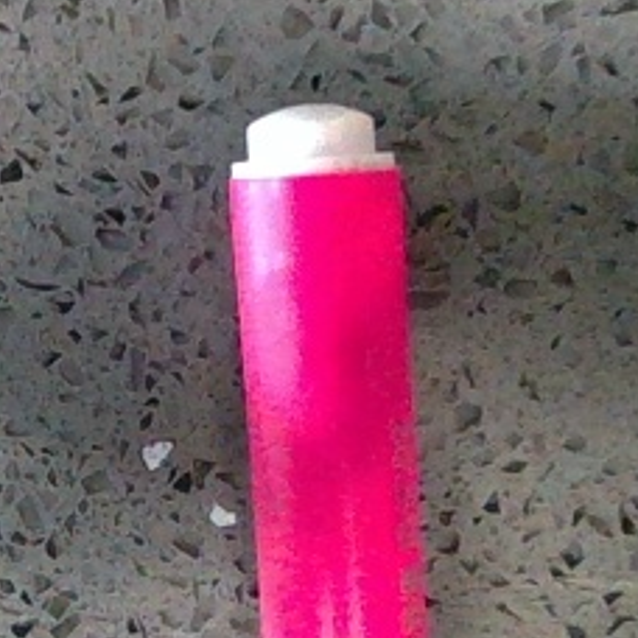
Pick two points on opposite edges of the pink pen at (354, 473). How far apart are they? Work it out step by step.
Real size ~ 1.4 cm
Edges: (253, 480), (417, 469)
Size in the image = sqrt((417 - 253)**2 + (480 - 469)**2) = 164 px
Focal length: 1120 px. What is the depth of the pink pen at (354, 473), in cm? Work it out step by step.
Depth = focal length * real size / size in the image = 1120 * 1.4 / 164 = 9.6 cm
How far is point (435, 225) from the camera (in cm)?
10.4
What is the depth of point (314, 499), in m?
0.095
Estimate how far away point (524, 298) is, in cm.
10.3
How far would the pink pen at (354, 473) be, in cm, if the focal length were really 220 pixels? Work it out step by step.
Depth = focal length * real size / size in the image = 220 * 1.4 / 164 = 1.9 cm
